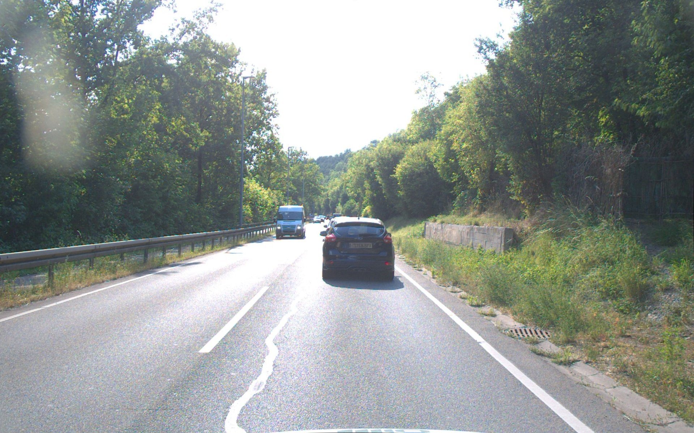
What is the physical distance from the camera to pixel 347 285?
41.4 feet

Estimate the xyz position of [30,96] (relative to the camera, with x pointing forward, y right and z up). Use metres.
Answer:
(18.91, -10.43, 3.61)

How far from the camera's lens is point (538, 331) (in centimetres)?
814

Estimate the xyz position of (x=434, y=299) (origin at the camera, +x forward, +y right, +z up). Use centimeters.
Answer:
(1075, 150, -152)

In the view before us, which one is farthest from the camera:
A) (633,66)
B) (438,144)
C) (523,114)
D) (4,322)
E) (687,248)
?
(438,144)

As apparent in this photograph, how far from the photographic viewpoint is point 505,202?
2477 centimetres

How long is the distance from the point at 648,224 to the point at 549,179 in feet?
18.0

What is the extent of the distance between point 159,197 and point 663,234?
2322cm

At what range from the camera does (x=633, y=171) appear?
43.1 feet

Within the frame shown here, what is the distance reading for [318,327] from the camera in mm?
7910

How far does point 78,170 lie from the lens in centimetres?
2118

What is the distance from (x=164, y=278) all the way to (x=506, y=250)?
30.1 ft

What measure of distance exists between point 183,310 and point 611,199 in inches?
376

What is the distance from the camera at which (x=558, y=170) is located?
57.7ft

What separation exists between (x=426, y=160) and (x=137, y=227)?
23.6 meters

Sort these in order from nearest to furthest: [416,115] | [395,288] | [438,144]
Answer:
1. [395,288]
2. [438,144]
3. [416,115]

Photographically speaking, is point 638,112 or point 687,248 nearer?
point 687,248

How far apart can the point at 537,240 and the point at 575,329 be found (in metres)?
7.59

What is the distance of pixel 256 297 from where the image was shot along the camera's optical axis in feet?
35.0

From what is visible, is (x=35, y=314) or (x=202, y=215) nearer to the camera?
(x=35, y=314)

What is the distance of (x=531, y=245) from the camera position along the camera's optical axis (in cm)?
1514

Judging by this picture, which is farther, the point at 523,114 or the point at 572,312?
the point at 523,114

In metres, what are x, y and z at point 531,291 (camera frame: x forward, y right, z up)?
(9.19, 2.81, -1.18)
